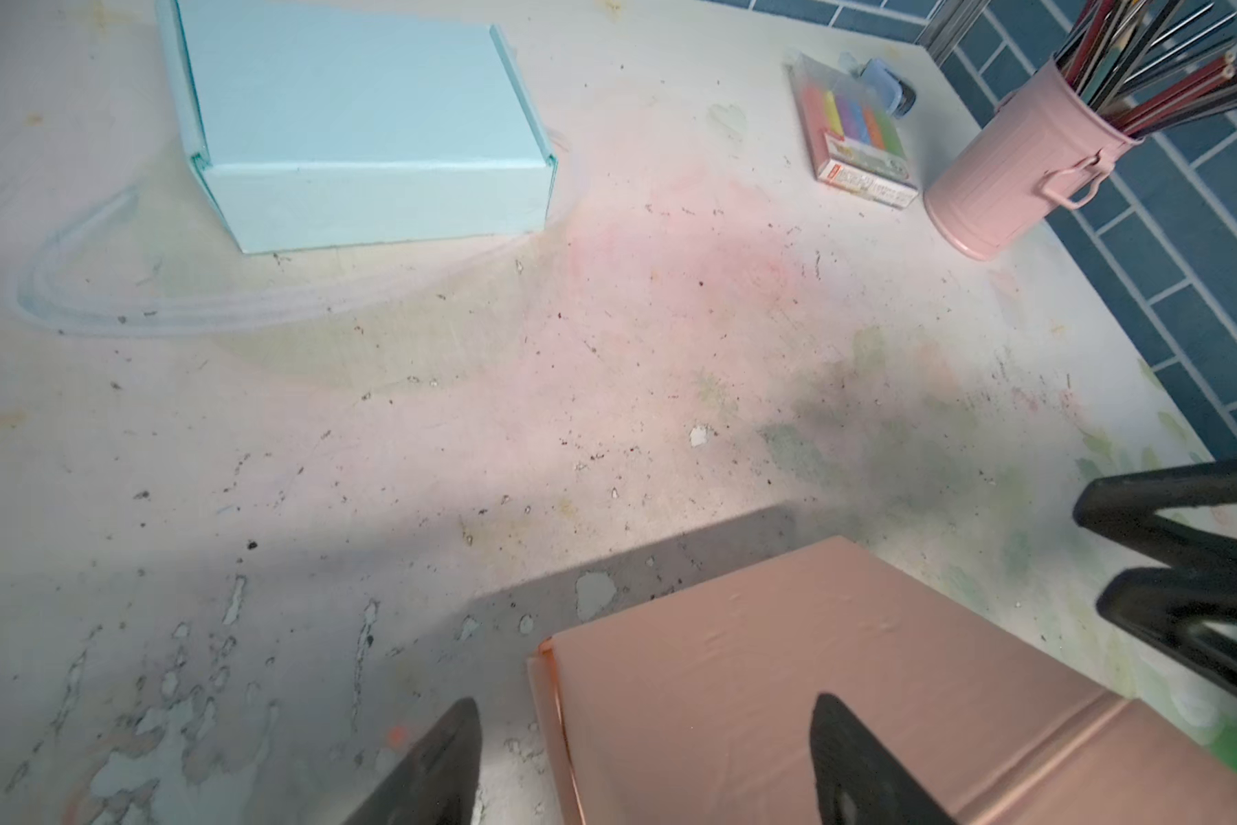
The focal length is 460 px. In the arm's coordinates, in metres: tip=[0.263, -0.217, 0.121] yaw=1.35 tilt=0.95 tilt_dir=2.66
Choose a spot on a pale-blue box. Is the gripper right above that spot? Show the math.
Pale-blue box: pixel (359, 124)
Going straight down, the gripper lands at: (582, 709)
Gap right in the image ≈ -0.111 m
Gap up in the image ≈ 0.226 m
Image right, in the arm's axes = (cos(yaw), sin(yaw)) = (cos(1.35), sin(1.35)) = (0.219, 0.976)
Image up, in the arm's axes = (-sin(yaw), cos(yaw)) = (-0.976, 0.219)
Move = gap right · image right + gap up · image up = -0.111 · (0.219, 0.976) + 0.226 · (-0.976, 0.219) = (-0.245, -0.059) m
Target = tip + move = (0.263, -0.217) + (-0.245, -0.059) = (0.018, -0.276) m
Distance to move = √((-0.245)² + (-0.059)²) = 0.252 m
Lined up (within 0.02 m)? 0.252 ≥ 0.02, so no
